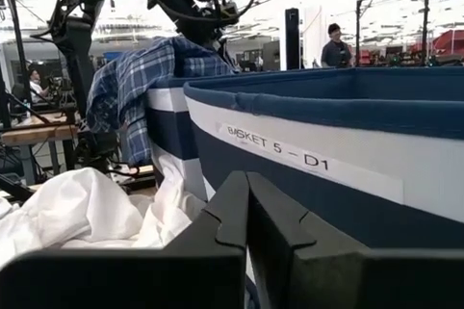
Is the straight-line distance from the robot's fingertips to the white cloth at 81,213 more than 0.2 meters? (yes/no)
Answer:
Yes.
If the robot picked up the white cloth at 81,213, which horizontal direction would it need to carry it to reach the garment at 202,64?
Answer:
Right.
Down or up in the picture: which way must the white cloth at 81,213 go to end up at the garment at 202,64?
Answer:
Up.
